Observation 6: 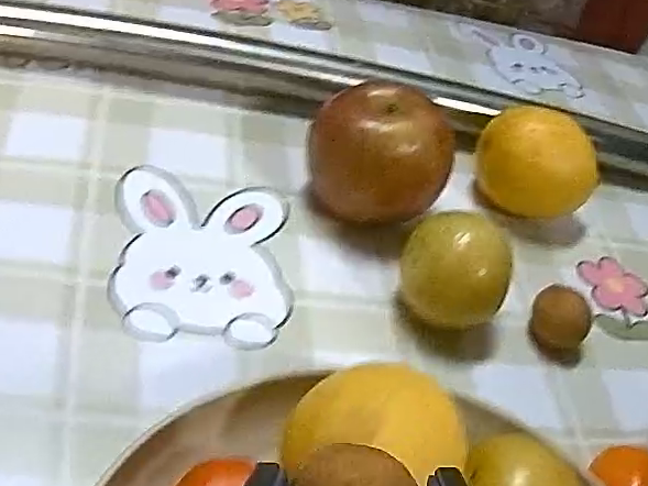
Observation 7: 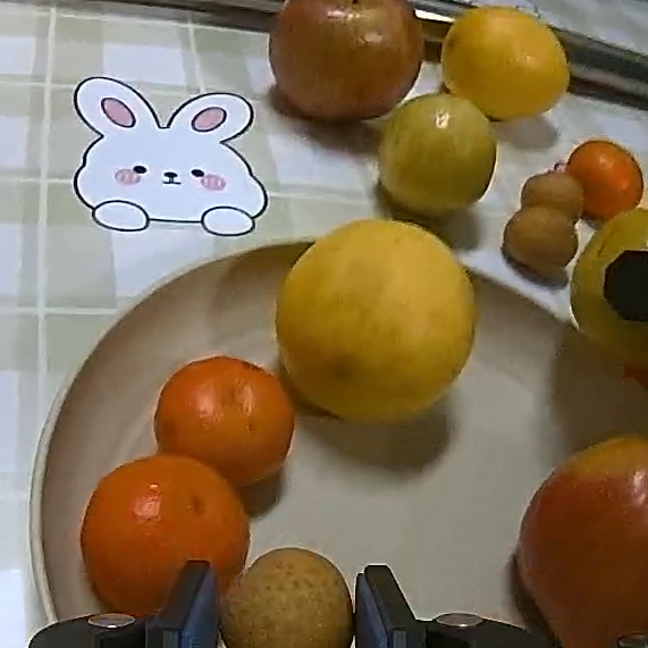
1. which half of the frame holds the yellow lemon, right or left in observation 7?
Right
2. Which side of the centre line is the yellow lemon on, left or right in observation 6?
Right
